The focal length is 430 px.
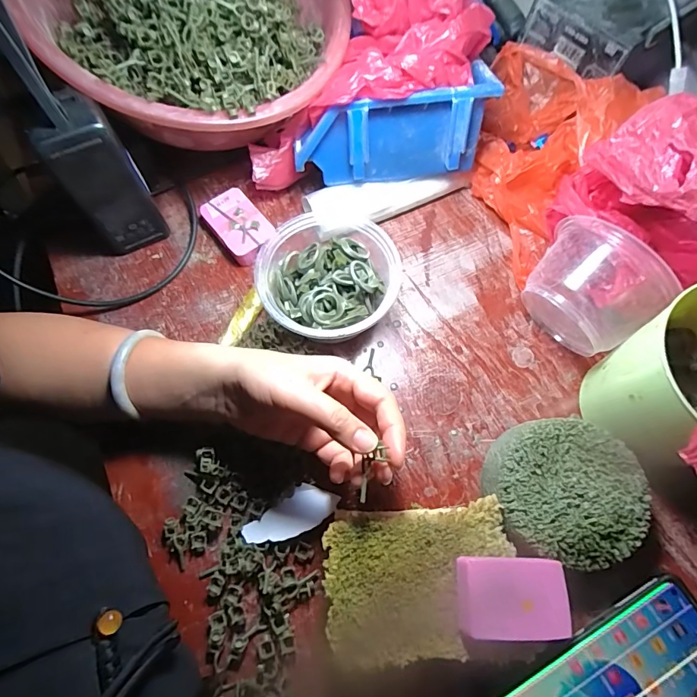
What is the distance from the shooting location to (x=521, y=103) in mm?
449

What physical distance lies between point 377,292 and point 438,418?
117 mm

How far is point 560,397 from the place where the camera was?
364 mm

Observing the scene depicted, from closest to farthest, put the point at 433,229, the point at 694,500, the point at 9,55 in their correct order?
the point at 9,55
the point at 694,500
the point at 433,229

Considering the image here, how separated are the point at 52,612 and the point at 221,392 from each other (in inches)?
5.72

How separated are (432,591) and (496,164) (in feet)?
1.177

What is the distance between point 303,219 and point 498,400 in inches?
8.83

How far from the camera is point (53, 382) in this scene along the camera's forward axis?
31.2 cm

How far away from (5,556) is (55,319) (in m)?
0.203

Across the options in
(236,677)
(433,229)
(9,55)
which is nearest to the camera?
(9,55)

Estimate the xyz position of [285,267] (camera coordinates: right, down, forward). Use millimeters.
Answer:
(-54, -70, 371)

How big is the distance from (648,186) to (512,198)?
0.168m

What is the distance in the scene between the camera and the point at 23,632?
18.1 cm

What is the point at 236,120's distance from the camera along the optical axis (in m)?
0.329

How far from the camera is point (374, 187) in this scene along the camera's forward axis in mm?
414

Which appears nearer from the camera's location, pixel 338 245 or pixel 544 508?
pixel 544 508

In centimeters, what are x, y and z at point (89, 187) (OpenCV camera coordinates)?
(-20.1, -12.6, 33.4)

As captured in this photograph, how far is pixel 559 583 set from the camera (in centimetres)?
26.9

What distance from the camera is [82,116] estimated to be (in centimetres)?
30.0

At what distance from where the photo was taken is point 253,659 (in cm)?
29.6

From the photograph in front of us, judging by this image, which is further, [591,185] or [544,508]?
[591,185]

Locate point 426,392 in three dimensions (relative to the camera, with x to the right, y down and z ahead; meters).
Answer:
(0.067, 0.038, 0.366)
